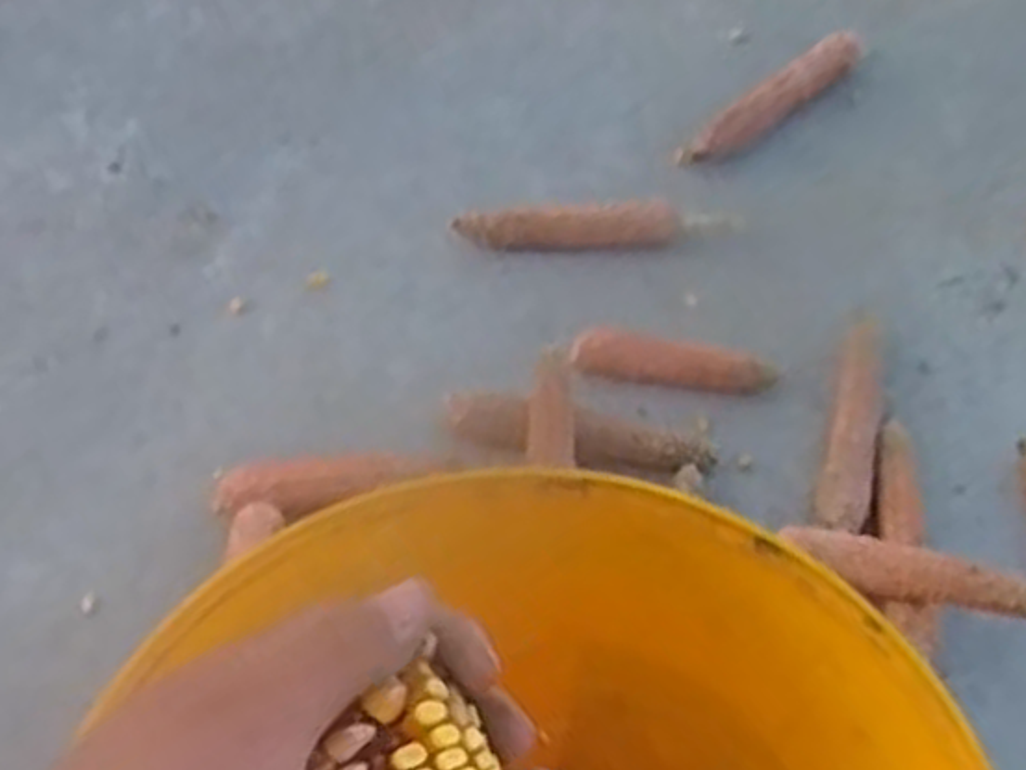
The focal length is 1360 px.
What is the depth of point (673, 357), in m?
0.90
